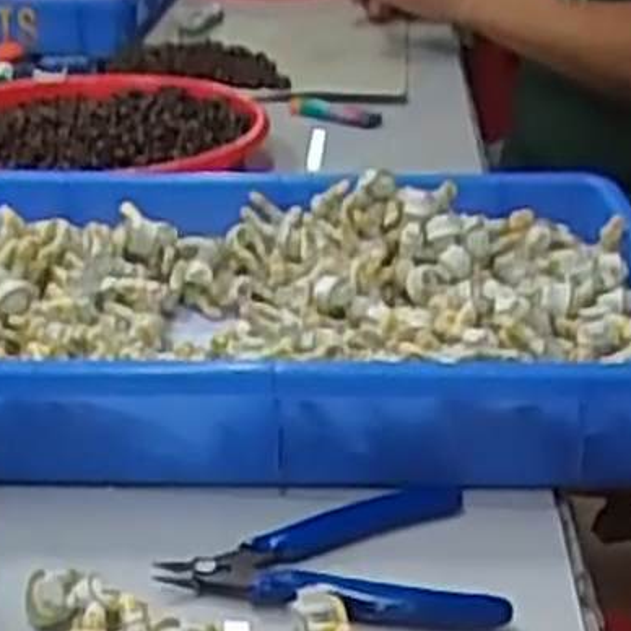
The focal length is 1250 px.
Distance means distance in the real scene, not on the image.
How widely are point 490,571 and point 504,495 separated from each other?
56 mm

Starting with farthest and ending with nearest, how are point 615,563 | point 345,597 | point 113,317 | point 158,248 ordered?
1. point 615,563
2. point 158,248
3. point 113,317
4. point 345,597

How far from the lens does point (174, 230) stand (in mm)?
697

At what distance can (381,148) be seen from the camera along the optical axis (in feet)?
3.546

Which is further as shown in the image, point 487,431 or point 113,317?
point 113,317

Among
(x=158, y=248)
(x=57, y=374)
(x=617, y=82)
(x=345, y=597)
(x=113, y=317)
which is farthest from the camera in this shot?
(x=617, y=82)

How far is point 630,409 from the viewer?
50.3 cm

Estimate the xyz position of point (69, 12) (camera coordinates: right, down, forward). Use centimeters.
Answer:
(-23.7, -29.2, 120.1)

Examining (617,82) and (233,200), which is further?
(617,82)

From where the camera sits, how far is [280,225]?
0.685 m

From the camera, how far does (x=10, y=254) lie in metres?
0.631

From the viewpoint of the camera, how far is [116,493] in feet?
1.691

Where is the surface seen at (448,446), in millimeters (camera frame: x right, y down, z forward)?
(54, 53, 513)

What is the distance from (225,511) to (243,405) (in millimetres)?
48

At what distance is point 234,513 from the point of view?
1.679ft

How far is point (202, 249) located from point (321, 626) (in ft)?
1.000

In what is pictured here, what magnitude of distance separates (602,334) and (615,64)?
0.666m

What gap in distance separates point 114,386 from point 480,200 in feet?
0.917

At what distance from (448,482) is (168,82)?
22.19 inches

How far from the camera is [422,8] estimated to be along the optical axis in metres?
1.318

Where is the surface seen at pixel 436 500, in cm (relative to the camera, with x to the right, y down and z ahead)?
(4.9, 7.4, 50.5)

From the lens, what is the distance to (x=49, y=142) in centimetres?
88.7

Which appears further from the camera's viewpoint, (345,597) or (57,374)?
(57,374)
